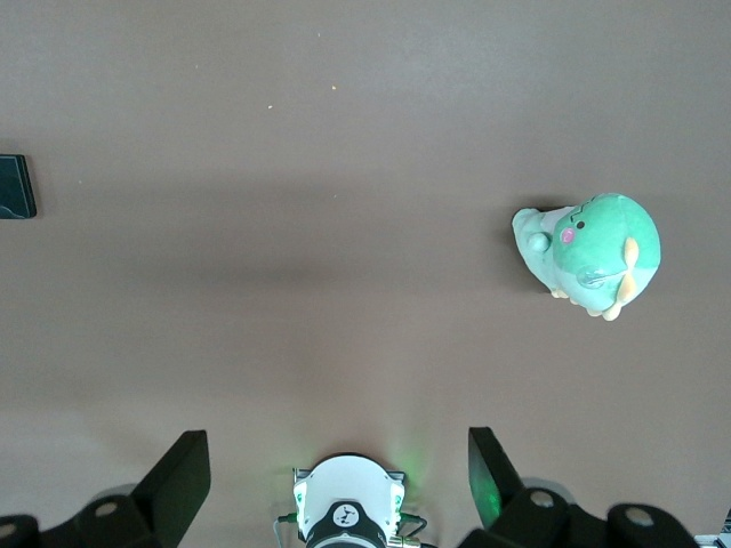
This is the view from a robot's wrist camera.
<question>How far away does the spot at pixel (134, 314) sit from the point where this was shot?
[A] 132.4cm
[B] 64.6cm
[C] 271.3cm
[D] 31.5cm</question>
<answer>B</answer>
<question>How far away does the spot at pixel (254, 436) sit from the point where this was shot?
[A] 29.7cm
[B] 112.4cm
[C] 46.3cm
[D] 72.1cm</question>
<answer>D</answer>
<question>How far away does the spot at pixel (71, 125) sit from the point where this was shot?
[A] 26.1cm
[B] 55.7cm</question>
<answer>B</answer>
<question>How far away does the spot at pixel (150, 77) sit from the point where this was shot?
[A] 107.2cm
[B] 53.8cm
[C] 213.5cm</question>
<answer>B</answer>
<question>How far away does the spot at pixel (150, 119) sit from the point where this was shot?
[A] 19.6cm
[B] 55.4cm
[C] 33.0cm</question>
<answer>B</answer>
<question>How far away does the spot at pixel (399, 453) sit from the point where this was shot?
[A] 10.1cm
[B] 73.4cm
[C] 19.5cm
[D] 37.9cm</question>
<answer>B</answer>
